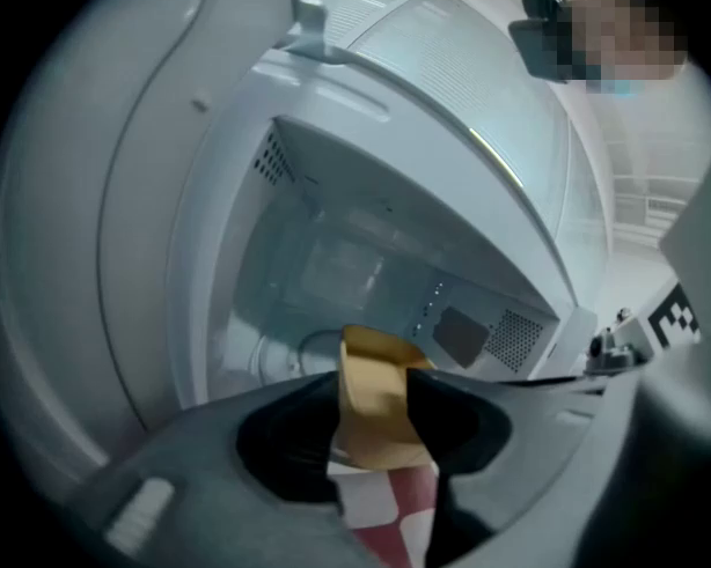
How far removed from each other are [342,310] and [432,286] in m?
0.21

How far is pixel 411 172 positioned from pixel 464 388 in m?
0.09

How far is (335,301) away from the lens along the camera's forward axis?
14.06 inches

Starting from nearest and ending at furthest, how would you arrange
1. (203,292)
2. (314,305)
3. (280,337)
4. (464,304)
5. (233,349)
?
(203,292)
(233,349)
(280,337)
(464,304)
(314,305)

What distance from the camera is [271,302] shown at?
27.2 centimetres

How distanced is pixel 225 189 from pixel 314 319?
0.28 metres

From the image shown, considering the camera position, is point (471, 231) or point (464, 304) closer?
point (471, 231)

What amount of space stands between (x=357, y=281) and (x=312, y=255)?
10.5cm

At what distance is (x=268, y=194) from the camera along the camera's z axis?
80 mm

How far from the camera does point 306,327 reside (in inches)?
10.88

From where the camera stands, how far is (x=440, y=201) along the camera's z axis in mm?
63

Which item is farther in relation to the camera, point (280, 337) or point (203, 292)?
point (280, 337)

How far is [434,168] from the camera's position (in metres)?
0.06

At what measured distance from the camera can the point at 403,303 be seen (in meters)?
0.39

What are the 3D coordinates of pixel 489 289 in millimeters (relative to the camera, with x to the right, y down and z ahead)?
(220, 9, 244)

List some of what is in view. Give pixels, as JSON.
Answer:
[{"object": "yellow container", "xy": [373, 426]}]

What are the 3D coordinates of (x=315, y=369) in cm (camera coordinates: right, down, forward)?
(-4.9, 10.4, 19.7)

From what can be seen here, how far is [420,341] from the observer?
1.153 ft
